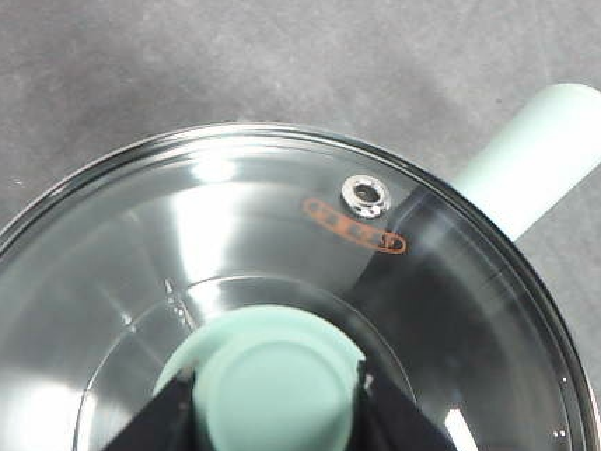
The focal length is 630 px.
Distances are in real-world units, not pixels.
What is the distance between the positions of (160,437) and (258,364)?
0.85 inches

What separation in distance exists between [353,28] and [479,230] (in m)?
0.229

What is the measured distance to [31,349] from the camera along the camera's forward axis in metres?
0.153

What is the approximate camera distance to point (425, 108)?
35.3cm

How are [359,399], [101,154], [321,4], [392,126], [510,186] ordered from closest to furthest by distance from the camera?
[359,399] → [510,186] → [101,154] → [392,126] → [321,4]

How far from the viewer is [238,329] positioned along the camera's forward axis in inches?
4.58

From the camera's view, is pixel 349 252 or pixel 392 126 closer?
pixel 349 252

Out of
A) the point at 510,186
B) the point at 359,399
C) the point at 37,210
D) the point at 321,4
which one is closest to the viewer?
the point at 359,399

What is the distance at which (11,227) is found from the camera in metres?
0.150

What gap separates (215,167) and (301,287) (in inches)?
1.58

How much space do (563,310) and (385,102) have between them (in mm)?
141

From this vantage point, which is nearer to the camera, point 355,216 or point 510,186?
point 355,216

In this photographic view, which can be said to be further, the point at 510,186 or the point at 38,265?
the point at 510,186

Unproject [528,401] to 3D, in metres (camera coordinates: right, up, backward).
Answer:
(0.055, -0.043, -0.157)

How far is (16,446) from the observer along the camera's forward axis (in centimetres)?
14.9

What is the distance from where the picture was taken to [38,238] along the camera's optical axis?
153 millimetres

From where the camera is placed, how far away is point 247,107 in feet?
1.117

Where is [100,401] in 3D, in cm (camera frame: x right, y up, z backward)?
(-5.1, -4.5, -16.1)

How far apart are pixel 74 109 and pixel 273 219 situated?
0.203 m

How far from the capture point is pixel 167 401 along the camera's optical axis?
0.104 meters

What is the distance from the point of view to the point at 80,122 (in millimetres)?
326

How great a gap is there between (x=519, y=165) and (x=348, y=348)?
11.9 centimetres

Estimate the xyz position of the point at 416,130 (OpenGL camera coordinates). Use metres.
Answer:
(0.063, 0.051, -0.347)
